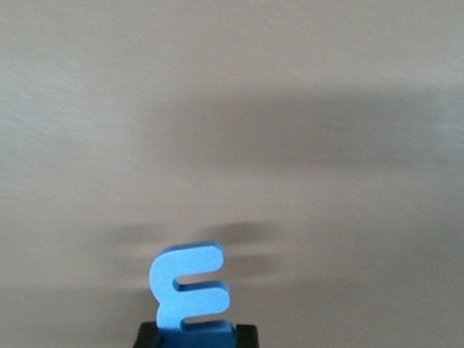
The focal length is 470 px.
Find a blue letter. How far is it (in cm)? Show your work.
Position in the image: (189, 301)
Edges: (157, 307), (229, 296)
Size in the image = sqrt((229 - 157)^2 + (307 - 296)^2) = 73 px
Real size ≈ 2.3 cm
Depth = focal length * real size / size in the image = 470 * 2.3 / 73 = 14.8 cm
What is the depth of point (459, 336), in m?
0.203
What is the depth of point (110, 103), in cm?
18.4
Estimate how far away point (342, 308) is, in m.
0.199
